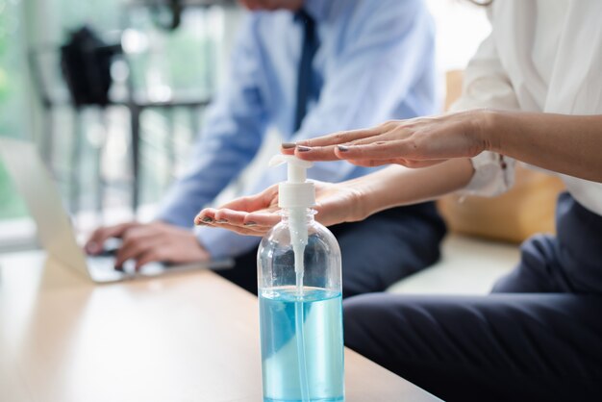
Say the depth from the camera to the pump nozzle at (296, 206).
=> 39.9 in
